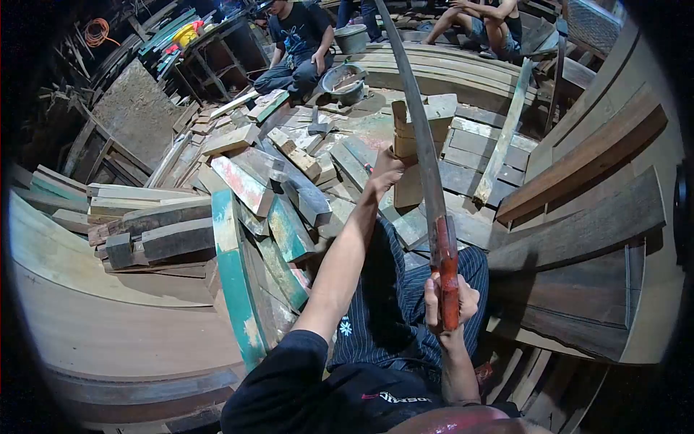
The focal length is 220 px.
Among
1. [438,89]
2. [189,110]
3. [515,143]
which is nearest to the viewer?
[515,143]

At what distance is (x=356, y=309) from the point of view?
42.7cm

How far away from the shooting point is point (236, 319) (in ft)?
2.088

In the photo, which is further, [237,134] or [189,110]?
[189,110]

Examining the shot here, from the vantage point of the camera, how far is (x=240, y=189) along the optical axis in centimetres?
85.3

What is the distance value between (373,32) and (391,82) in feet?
2.809

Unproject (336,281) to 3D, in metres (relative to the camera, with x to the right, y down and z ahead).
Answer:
(-0.026, 0.110, 0.356)

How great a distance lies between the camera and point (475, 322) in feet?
1.490

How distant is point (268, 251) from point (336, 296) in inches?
22.22

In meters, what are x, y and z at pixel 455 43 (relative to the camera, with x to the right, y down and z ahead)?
(0.846, -1.410, 1.264)

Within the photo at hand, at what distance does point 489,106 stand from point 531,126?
253mm

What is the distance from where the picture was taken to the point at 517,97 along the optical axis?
0.675 meters

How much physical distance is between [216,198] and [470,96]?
52.18 inches

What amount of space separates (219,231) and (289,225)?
33.4cm

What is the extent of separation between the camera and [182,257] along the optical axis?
827 millimetres

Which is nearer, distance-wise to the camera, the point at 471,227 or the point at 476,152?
the point at 471,227

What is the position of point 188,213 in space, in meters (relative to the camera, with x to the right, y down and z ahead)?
(-0.761, -0.006, 0.832)

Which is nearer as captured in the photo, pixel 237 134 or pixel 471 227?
pixel 471 227

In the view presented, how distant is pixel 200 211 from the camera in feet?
2.835

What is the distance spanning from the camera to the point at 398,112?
0.989 ft

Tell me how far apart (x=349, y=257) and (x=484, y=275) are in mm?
398

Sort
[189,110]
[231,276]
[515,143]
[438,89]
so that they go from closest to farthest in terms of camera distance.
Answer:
1. [231,276]
2. [515,143]
3. [438,89]
4. [189,110]

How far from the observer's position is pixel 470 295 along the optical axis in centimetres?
23.9
